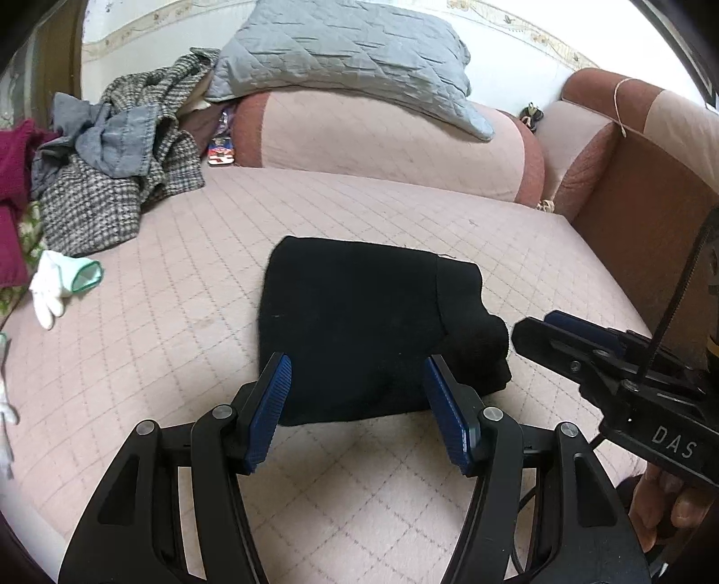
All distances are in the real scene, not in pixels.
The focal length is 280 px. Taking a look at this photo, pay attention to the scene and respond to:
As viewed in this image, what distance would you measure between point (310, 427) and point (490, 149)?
2.121ft

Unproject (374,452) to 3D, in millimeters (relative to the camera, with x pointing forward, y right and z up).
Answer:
(173, 13, -113)

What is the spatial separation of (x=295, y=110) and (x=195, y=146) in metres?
0.229

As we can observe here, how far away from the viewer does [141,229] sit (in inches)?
12.77

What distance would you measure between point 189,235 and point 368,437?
335 millimetres

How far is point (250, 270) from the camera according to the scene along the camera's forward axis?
0.960ft

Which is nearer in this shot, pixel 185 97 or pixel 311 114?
pixel 185 97

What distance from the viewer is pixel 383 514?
13.8 cm

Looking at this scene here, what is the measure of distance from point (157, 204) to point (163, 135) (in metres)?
0.133

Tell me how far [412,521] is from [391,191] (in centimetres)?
50.0

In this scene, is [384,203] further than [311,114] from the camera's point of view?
No

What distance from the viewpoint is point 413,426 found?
0.191 metres

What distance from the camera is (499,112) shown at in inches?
22.72

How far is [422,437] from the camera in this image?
0.185 meters

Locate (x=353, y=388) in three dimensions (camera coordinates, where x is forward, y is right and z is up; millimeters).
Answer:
(163, -1, -58)

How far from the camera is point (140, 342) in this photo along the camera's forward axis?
20.0 cm

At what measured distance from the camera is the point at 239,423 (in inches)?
2.82

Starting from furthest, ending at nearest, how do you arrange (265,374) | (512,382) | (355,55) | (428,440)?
(355,55)
(512,382)
(428,440)
(265,374)

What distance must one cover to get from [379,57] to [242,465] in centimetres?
63.5

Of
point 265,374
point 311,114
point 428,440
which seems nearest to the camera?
point 265,374

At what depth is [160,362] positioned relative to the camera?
19.2 centimetres

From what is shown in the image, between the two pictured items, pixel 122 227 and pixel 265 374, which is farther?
pixel 122 227

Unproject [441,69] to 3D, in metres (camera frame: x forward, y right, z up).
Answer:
(0.411, 0.176, 0.464)
